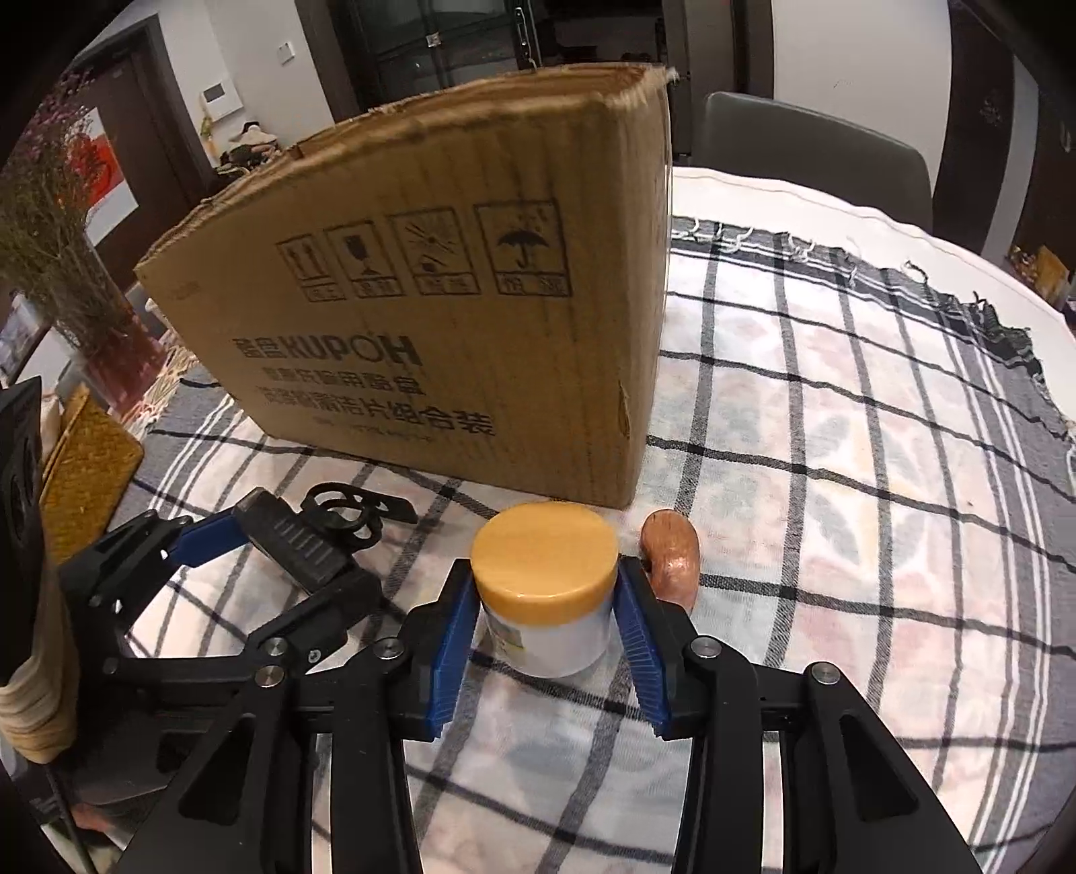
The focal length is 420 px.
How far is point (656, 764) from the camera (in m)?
0.115
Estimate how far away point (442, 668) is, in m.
0.078
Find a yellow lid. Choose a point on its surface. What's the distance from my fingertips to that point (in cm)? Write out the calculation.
Where the fingertips would meet: at (548, 577), depth ≈ 12.9 cm
Yellow lid: at (545, 592), depth ≈ 9.8 cm
Ahead = object depth - fingertip depth = 9.8 - 12.9 = -3.1 cm
Right of the fingertips ≈ -0.1 cm
Down from the fingertips ≈ -0.5 cm
Total distance = sqrt(ahead^2 + right^2 + down^2) = sqrt((-3.1)^2 + (-0.1)^2 + (-0.5)^2) = 3.1 cm
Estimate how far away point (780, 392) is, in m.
0.193
